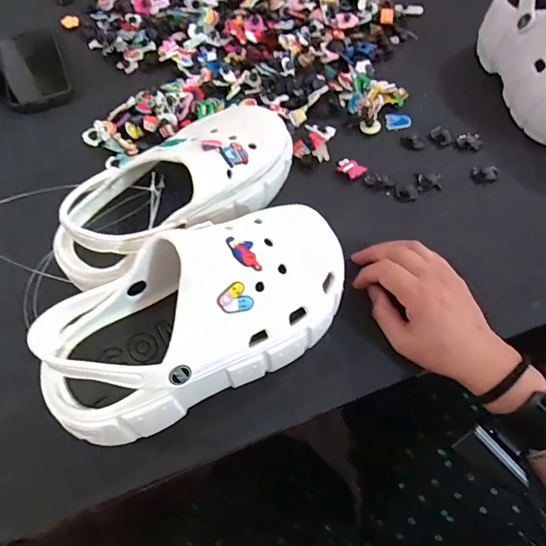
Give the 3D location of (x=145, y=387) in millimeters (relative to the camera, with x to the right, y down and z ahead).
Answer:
(-85, 76, 275)

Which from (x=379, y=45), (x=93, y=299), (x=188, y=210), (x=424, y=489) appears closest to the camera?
(x=93, y=299)

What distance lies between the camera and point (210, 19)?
23.94 inches

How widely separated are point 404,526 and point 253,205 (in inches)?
14.78

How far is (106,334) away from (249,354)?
0.11m

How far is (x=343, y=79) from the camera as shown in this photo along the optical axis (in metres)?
0.54

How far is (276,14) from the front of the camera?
611mm

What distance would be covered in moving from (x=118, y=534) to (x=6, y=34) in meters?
0.78

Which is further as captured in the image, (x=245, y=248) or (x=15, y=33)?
(x=15, y=33)

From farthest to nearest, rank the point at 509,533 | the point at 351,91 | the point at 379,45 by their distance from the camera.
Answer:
the point at 379,45 → the point at 351,91 → the point at 509,533

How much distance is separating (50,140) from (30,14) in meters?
0.26

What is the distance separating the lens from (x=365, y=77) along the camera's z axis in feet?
1.75

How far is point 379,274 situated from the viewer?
1.184 feet

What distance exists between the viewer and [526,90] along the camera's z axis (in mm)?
482

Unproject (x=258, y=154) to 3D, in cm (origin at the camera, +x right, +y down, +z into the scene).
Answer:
(-1.3, -10.8, 38.7)

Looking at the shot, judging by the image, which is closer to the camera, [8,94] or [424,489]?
[424,489]

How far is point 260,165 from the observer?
389 millimetres

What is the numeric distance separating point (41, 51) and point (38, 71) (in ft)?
0.12

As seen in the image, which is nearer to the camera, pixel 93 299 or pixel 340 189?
pixel 93 299

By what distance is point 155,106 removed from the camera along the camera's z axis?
1.691 ft

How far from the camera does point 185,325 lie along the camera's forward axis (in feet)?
0.96

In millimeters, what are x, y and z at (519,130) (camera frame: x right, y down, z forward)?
(294, -169, 503)

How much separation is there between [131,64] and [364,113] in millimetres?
321
